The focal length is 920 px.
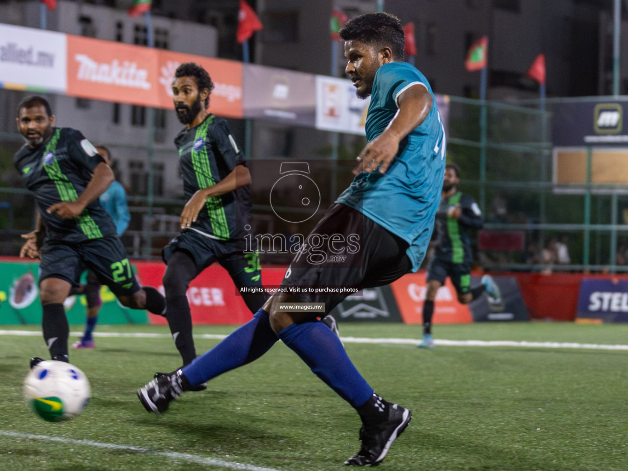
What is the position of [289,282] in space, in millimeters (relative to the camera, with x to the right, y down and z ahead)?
(-100, 189, 3671)

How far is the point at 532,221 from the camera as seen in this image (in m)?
22.2

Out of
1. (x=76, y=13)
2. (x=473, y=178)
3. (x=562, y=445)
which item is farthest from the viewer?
(x=76, y=13)

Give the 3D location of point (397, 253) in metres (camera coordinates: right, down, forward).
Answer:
(0.34, 0.07, 3.76)

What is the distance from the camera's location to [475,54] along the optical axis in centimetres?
2699

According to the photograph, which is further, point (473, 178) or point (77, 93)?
point (473, 178)

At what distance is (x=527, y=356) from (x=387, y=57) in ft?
20.2

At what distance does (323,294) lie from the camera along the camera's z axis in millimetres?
3632

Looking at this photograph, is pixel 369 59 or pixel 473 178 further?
pixel 473 178

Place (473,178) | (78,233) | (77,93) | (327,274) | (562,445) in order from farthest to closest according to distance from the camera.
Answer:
(473,178), (77,93), (78,233), (562,445), (327,274)

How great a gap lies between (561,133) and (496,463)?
20.3 meters

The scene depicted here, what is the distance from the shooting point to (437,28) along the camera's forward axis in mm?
55222

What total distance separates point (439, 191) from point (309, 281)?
0.72m

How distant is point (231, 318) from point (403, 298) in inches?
139

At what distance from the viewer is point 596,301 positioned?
18.5m

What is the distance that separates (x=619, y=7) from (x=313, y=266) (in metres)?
24.9

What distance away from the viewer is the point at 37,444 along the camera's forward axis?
13.0 ft

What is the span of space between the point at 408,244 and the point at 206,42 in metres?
50.1

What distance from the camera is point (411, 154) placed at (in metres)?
3.77

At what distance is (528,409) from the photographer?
5498 mm

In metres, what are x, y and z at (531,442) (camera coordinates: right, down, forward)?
(1.04, 0.99, 4.40)

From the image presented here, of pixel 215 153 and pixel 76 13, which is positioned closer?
pixel 215 153

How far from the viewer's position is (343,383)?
369 cm
